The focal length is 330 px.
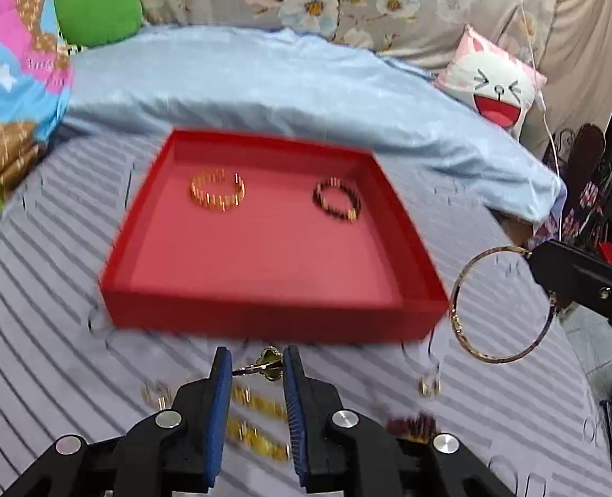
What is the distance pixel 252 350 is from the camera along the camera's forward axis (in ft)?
0.729

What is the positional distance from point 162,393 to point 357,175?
334 millimetres

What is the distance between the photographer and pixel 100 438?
0.484ft

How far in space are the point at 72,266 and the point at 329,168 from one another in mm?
311

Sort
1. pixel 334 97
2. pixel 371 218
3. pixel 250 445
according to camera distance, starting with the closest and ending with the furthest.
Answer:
1. pixel 250 445
2. pixel 371 218
3. pixel 334 97

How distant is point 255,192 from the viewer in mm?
359

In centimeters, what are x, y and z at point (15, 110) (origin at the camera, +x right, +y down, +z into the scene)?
(-42.8, -22.6, 33.0)

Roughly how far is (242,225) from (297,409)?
0.246 metres

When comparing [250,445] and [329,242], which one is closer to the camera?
[250,445]

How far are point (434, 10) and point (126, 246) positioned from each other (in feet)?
4.546

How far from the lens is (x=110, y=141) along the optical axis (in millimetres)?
394

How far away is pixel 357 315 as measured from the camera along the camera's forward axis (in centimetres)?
22.2

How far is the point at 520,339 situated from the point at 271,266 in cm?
27.0

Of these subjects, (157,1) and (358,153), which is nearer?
(358,153)

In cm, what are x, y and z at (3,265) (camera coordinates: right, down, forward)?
(-27.0, 1.0, 20.8)

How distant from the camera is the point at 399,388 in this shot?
0.227 meters

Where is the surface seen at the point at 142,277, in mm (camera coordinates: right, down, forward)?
(-129, 22, 240)

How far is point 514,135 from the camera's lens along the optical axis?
1.016 meters

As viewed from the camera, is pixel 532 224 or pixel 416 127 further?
pixel 532 224

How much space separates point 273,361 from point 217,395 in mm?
55

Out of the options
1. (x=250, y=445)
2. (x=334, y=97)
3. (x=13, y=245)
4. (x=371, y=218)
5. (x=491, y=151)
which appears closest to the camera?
(x=250, y=445)

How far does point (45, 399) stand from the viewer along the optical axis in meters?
0.150

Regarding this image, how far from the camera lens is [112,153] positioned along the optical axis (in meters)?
0.373
